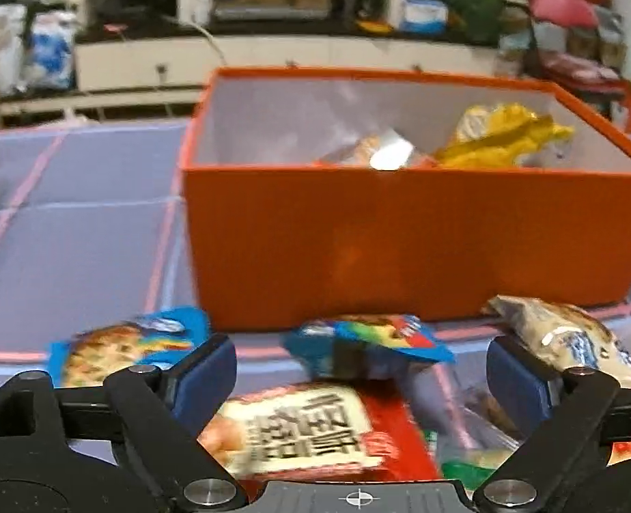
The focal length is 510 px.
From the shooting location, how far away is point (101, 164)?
1.466 feet

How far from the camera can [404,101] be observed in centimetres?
38.8

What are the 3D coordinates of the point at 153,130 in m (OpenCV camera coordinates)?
(-0.174, -0.130, 0.511)

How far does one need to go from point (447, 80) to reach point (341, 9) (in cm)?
137.1

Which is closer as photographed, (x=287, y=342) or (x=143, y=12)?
(x=287, y=342)

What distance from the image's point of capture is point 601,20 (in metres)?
1.48

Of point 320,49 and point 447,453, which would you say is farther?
point 320,49

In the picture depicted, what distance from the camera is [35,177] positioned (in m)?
0.42

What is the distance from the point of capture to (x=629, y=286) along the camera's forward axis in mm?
303

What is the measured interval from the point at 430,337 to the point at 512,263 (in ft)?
0.29

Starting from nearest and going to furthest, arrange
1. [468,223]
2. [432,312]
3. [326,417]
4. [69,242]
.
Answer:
[326,417] → [468,223] → [432,312] → [69,242]

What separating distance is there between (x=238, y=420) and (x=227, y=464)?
1.16 inches

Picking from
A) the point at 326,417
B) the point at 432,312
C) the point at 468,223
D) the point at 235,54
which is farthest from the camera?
the point at 235,54

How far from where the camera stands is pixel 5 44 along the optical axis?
1346mm

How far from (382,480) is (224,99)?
0.972 ft

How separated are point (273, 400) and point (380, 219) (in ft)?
0.33

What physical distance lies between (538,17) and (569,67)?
0.20 meters

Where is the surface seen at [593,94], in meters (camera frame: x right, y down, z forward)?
(0.824, -0.480, 1.305)

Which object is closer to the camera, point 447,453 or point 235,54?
point 447,453

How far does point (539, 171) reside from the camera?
0.790 feet

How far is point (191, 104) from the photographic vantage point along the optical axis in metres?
1.52

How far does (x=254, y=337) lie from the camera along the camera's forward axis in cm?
28.5

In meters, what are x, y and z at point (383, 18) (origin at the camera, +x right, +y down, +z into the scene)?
(0.212, -0.780, 1.536)
